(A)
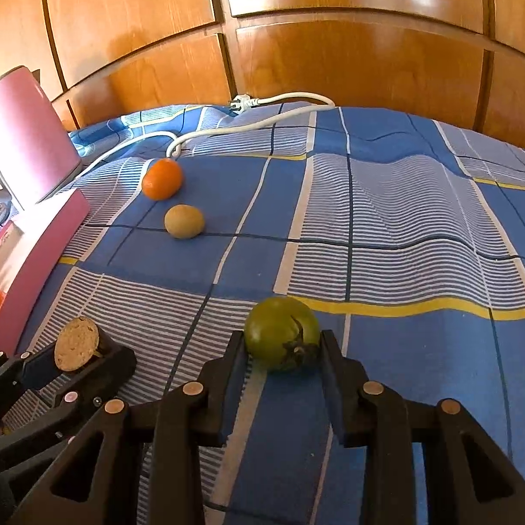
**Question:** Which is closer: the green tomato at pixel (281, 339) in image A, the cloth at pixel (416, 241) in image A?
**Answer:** The green tomato

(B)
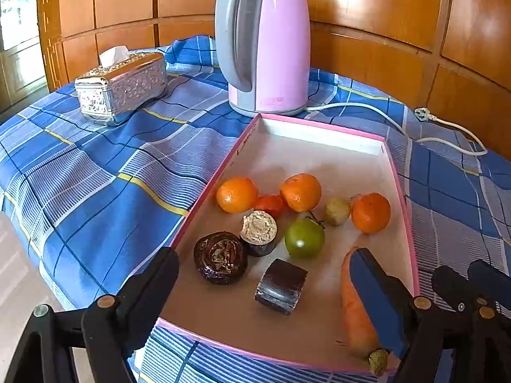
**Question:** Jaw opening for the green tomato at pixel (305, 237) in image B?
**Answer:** 0.033 m

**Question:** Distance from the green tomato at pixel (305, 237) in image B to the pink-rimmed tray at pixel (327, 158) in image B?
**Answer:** 0.161 m

